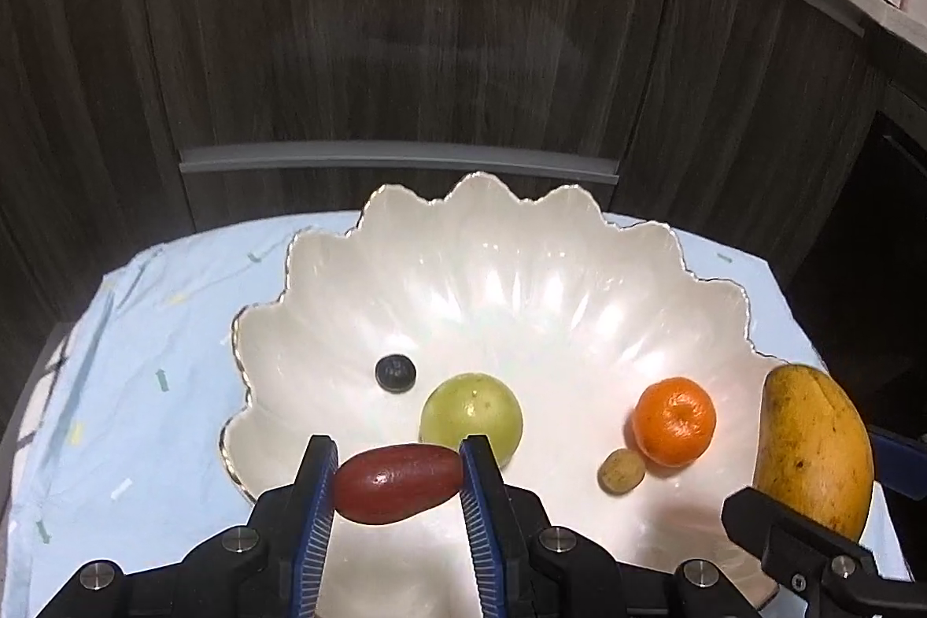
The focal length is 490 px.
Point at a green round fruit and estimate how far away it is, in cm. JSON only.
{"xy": [470, 418], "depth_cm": 20.6}
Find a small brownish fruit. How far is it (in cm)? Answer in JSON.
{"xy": [622, 471], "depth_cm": 21.1}
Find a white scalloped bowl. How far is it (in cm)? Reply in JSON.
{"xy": [482, 264], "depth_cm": 29.4}
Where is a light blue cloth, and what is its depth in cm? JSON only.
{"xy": [128, 422], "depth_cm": 24.1}
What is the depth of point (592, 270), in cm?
28.8
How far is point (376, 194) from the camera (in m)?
0.27
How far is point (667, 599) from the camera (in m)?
0.06
